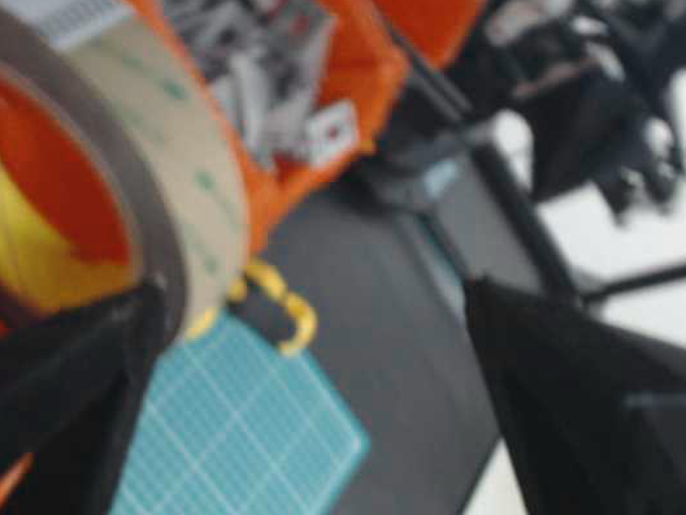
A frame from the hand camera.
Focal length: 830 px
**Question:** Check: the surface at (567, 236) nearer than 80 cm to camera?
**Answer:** no

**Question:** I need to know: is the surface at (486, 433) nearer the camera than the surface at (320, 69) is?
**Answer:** no

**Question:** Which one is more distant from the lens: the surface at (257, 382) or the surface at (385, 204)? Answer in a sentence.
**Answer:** The surface at (385, 204) lies farther out.

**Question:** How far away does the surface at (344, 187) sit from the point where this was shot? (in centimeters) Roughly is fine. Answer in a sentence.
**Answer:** That's 74 cm.

